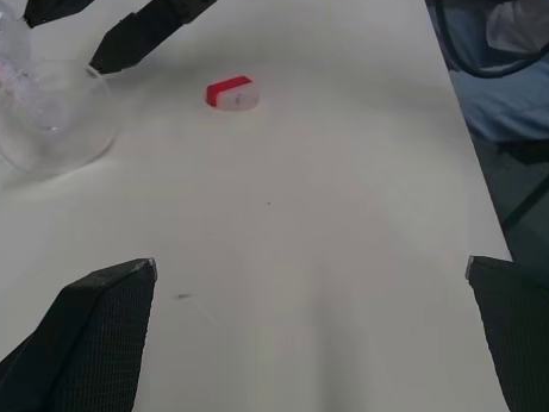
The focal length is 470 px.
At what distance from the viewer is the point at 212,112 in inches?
13.21

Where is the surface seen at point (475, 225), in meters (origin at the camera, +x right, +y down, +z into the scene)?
(0.115, 0.011, 0.268)

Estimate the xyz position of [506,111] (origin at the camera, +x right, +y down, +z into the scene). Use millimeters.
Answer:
(462, -189, 944)

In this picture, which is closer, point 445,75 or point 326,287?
point 326,287

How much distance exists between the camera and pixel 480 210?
0.280m

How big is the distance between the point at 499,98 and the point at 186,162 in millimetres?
844

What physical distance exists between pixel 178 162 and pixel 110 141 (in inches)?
1.89

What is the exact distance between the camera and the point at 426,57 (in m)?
0.444

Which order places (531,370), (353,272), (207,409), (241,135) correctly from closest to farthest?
(531,370) → (207,409) → (353,272) → (241,135)

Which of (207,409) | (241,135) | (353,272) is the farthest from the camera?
(241,135)

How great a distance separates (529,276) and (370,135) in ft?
0.859

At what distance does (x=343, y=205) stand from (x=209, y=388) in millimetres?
134

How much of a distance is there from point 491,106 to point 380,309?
86.1 centimetres

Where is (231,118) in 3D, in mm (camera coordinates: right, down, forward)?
(-30, -61, 333)

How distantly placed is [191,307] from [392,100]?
0.246 metres

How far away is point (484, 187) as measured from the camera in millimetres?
296

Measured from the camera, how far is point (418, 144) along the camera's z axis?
330mm

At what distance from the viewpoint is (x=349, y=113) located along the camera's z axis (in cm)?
35.2

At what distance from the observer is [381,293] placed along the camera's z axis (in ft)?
0.733

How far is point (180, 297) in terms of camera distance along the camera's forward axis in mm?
213

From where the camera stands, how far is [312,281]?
0.742ft

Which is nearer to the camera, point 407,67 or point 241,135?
point 241,135

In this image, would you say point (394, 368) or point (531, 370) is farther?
point (394, 368)
